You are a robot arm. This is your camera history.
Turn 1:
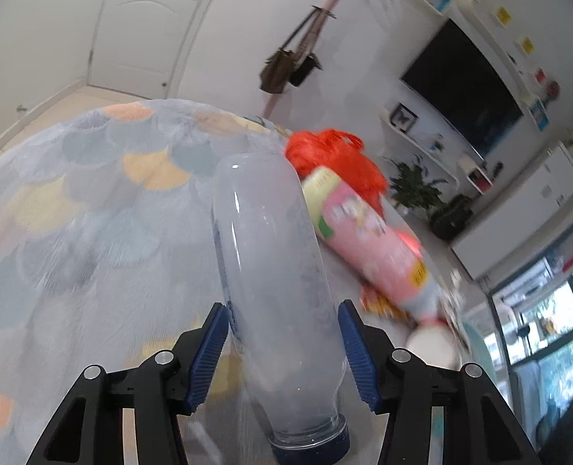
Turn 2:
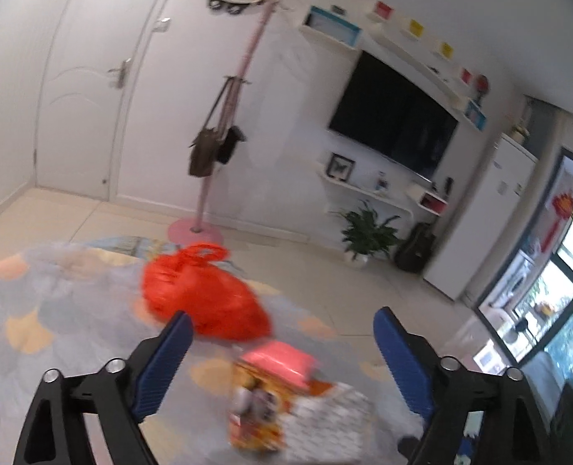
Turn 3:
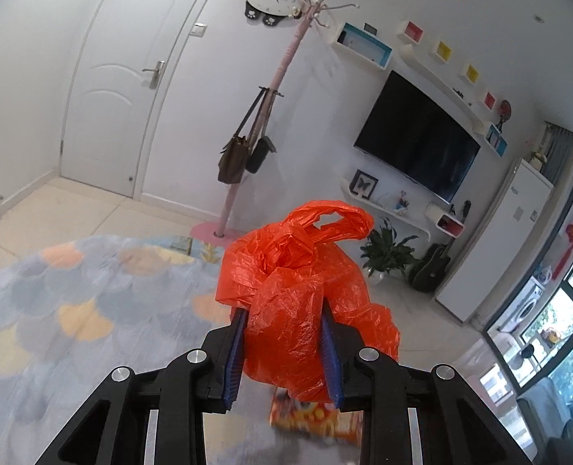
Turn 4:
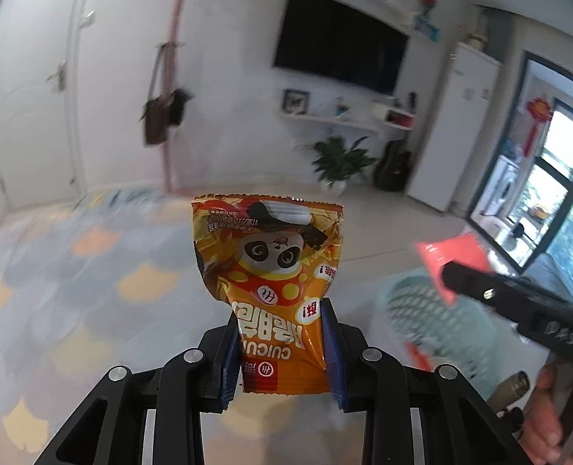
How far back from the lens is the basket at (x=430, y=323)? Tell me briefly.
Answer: Around 45.3 centimetres.
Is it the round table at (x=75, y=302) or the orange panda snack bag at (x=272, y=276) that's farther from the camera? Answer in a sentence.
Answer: The round table is the more distant one.
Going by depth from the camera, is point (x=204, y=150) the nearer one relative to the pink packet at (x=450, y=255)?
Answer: No
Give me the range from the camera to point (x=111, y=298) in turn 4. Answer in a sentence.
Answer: It's 18.6 centimetres away.
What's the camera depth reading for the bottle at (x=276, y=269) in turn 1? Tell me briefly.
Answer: Around 11.1 centimetres.
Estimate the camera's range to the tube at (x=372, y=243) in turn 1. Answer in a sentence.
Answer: The depth is 20.0 centimetres.
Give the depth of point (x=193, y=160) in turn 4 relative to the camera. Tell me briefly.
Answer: Estimated at 165.3 centimetres.
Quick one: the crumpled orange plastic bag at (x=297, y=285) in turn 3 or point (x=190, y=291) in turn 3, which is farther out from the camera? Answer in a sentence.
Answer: Point (x=190, y=291) in turn 3 is further away.
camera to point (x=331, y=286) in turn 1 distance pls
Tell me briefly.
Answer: Roughly 21.3 centimetres from the viewpoint.
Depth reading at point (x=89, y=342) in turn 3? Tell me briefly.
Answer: Close to 16.1 centimetres.
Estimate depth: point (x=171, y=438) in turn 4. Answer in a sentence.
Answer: The depth is 4.3 centimetres.
